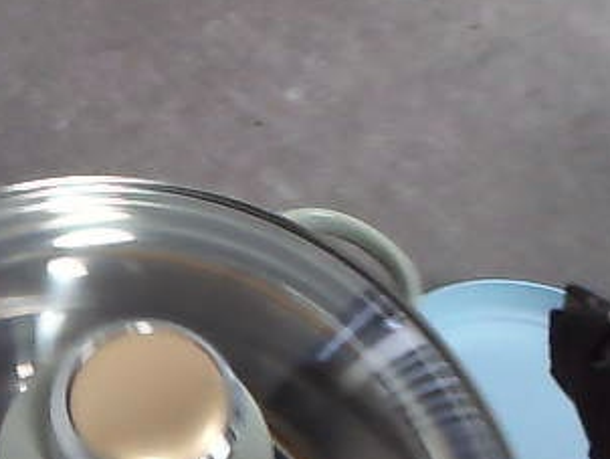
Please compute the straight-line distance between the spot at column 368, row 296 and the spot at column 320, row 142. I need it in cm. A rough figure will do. 26
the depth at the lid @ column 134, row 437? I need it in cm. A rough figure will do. 22
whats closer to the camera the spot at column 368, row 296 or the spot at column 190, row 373 spot at column 190, row 373
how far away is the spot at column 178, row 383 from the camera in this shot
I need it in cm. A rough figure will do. 23
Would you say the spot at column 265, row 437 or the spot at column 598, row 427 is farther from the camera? spot at column 265, row 437
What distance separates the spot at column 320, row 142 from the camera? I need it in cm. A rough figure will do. 57
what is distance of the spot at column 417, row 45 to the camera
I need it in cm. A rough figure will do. 66
